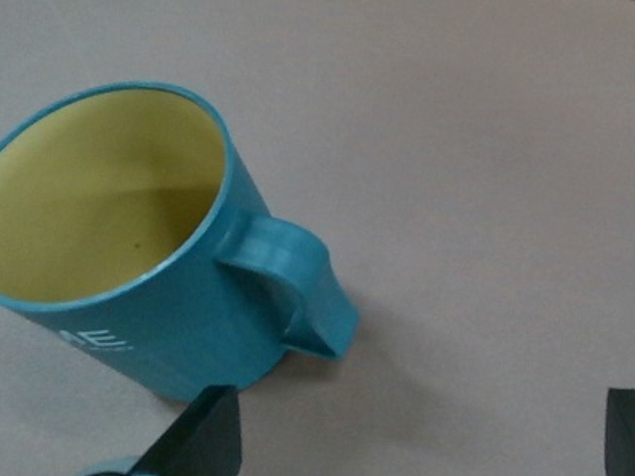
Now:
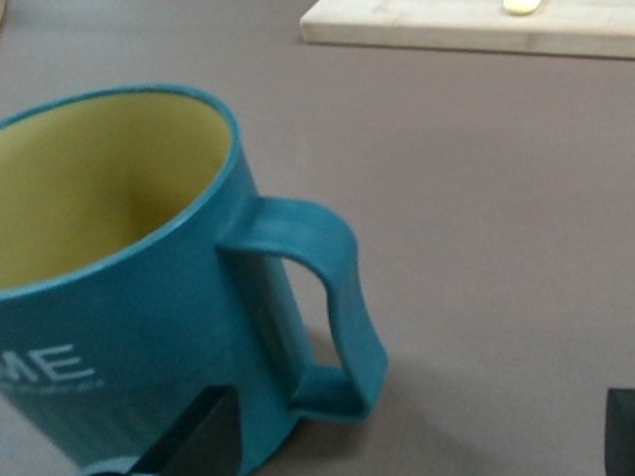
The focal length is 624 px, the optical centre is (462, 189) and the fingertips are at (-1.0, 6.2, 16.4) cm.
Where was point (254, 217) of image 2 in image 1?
[244, 234]
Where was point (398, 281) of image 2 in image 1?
[383, 229]
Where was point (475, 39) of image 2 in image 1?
out of view
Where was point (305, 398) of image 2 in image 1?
[293, 335]
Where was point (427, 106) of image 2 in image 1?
[434, 36]
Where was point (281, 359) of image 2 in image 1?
[273, 312]
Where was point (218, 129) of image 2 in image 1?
[215, 131]
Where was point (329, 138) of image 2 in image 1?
[338, 64]
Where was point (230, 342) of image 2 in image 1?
[228, 315]
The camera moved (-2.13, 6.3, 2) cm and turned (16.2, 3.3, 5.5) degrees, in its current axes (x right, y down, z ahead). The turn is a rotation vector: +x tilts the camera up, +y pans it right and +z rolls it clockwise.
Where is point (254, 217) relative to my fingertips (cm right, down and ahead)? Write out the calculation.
Match in image 1: (244, 234)
Lens distortion: small
With the camera's turn undone = (244, 234) rotated by (-16.2, -3.3, -5.5) degrees = (201, 449)
Parallax in y = 449 - 217 = 232 px
Pixels from centre = 449 - 189 = 260 px
Depth = (focal length * move down - pixels from centre * move ahead) / parallax = (624 * 6.3 - 260 * 2) / 232 = (3931.2 - 520) / 232 = 3411.2 / 232 = 14.7 cm
Right of the camera = (x - centre x) * depth / focal length = (254 - 462) * 14.7 / 624 = -4.9 cm
Down from the camera = (y - centre y) * depth / focal length = (217 - 189) * 14.7 / 624 = 0.7 cm
Offset = (right, down, depth) - fingertips = (-4.9, 0.7, 14.7) - (-1.0, 6.2, 16.4) = (-3.9, -5.5, -1.7) cm
Would the fingertips close on that exact spot? no
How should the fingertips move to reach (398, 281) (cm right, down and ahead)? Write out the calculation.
Match in image 1: (383, 229)
Lens distortion: small
With the camera's turn undone = (383, 229) rotated by (-16.2, -3.3, -5.5) degrees = (353, 426)
Parallax in y = 426 - 281 = 145 px
Pixels from centre = 426 - 189 = 237 px
Depth = (focal length * move down - pixels from centre * move ahead) / parallax = (624 * 6.3 - 237 * 2) / 145 = (3931.2 - 474) / 145 = 3457.2 / 145 = 23.8 cm
Right of the camera = (x - centre x) * depth / focal length = (398 - 462) * 23.8 / 624 = -2.4 cm
Down from the camera = (y - centre y) * depth / focal length = (281 - 189) * 23.8 / 624 = 3.5 cm
Offset = (right, down, depth) - fingertips = (-2.4, 3.5, 23.8) - (-1.0, 6.2, 16.4) = (-1.4, -2.7, 7.4) cm
Would the fingertips close on that exact spot? no
